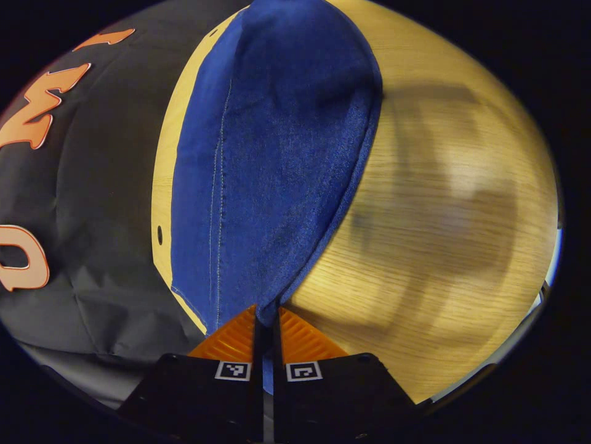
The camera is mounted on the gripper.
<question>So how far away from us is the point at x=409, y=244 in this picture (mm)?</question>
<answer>85 mm</answer>
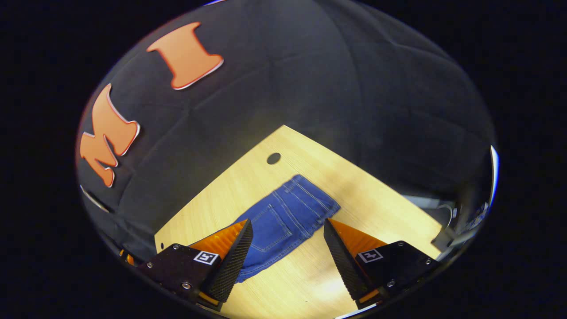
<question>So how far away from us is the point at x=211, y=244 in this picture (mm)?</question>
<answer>78 mm</answer>
